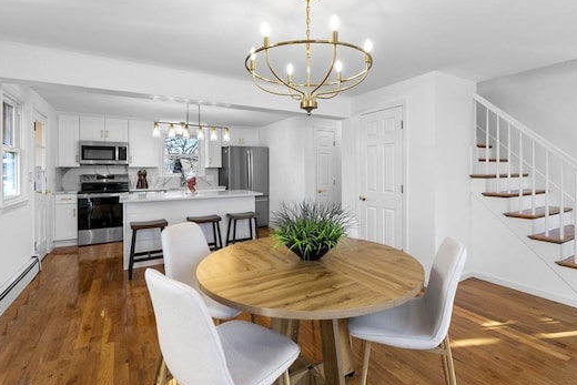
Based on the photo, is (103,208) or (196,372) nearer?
(196,372)

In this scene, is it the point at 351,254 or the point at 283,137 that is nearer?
the point at 351,254

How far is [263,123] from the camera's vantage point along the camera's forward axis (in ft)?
21.7

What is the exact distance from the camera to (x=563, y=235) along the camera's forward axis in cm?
302

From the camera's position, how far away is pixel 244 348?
4.59 feet

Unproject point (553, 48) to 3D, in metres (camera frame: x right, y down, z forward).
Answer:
(2.31, -1.26, 2.66)

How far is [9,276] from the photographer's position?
3163 mm

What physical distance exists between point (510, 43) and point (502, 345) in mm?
2385

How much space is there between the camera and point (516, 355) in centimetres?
212

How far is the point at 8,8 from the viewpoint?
2.02 m

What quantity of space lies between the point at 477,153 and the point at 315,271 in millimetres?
3149

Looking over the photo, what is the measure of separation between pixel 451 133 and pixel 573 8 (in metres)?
1.55

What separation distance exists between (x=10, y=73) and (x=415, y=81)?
12.3 ft

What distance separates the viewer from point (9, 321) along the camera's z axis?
8.87 ft

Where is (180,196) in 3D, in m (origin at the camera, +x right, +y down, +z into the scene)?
(-1.49, 0.06, 4.43)

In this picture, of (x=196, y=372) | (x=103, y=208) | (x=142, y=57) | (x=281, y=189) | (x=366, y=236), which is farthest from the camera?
(x=281, y=189)

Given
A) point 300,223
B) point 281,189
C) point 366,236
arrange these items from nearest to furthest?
point 300,223, point 366,236, point 281,189

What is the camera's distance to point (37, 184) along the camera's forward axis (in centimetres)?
431

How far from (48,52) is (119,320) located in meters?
2.29

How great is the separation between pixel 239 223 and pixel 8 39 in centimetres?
340

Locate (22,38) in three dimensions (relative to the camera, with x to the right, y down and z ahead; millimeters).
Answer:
(-2038, -1189, 2447)

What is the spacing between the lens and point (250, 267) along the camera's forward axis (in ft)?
5.62

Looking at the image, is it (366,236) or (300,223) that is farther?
(366,236)
